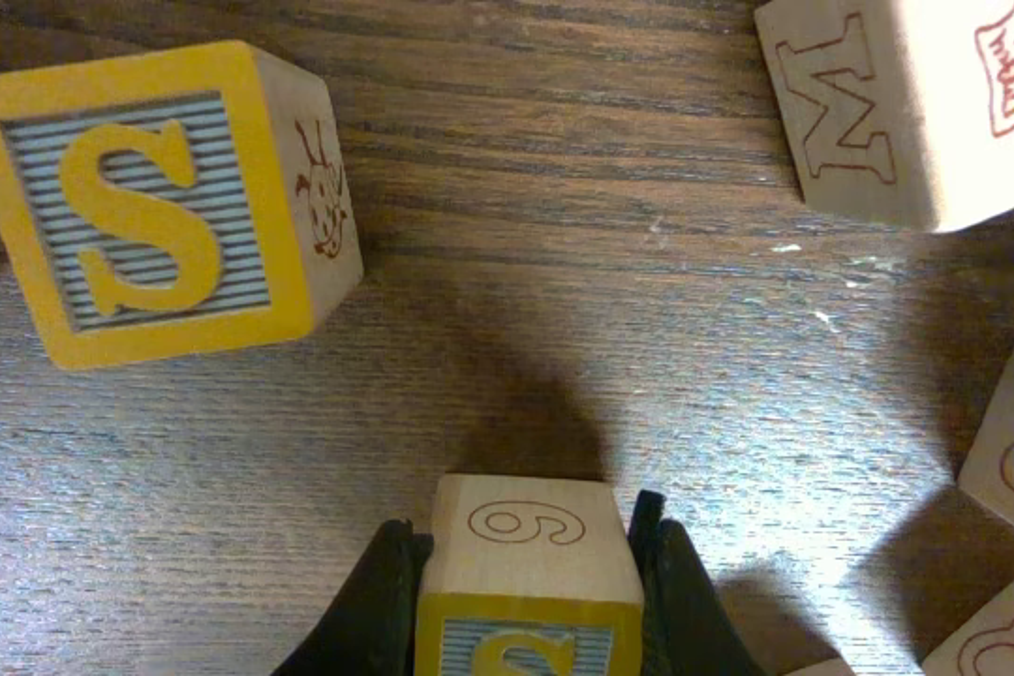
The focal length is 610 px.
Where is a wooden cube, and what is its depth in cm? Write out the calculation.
Pixel: (156, 158)
Edges: (139, 54), (182, 353)
Size in the image = √((182 - 139)² + (353 - 54)²) = 302 px
Physical size ≈ 3.0 cm
Depth = focal length · physical size / size in the image = 610 · 3.0 / 302 = 6.1 cm
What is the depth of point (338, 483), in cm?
10.9
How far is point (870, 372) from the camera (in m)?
0.11
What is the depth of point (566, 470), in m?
0.11
